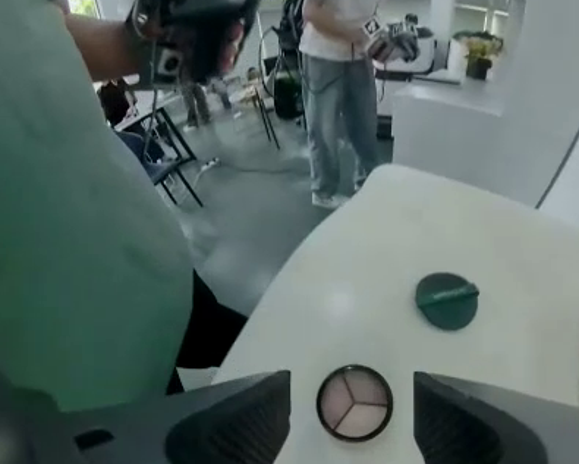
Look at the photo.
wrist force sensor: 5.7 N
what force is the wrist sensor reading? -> 5.7 N
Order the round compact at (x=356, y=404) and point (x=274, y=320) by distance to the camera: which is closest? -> round compact at (x=356, y=404)
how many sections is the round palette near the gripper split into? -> it's split into three sections.
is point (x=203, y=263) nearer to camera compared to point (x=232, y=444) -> No.
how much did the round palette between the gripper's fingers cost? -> i can't tell its price from a photo.
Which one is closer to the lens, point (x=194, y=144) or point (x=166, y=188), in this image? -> point (x=166, y=188)
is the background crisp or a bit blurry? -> a bit blurry
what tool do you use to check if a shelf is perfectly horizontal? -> a spirit level
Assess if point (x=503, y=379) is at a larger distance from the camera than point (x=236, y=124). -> No.
